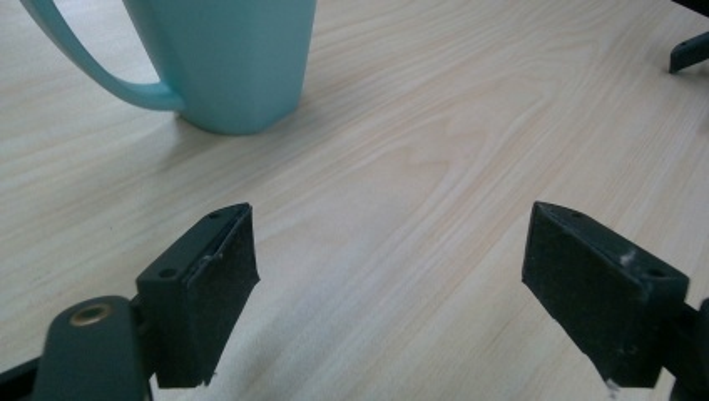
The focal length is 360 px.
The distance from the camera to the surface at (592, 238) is 7.6 centimetres.
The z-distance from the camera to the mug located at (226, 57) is 14.9 centimetres.
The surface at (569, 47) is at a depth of 30.9 centimetres.
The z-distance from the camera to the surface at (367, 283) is 15.6 centimetres.
